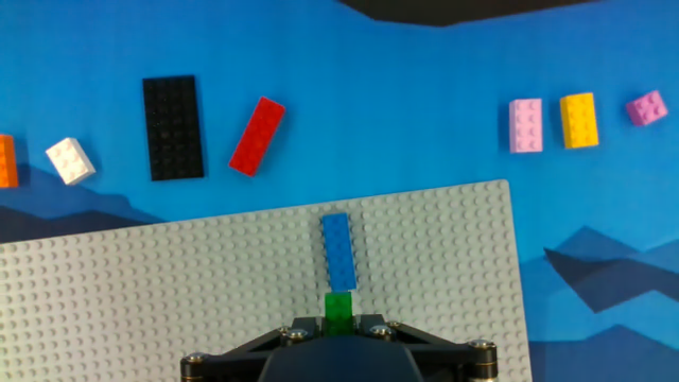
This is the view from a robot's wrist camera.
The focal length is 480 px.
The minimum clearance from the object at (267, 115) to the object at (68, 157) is 3.4 inches.
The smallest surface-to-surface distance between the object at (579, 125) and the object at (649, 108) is 0.9 inches.
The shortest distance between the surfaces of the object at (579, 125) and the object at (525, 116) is 0.5 inches.
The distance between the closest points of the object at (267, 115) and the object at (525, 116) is 5.5 inches.
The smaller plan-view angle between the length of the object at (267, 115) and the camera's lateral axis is 64°.
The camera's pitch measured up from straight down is 0°.
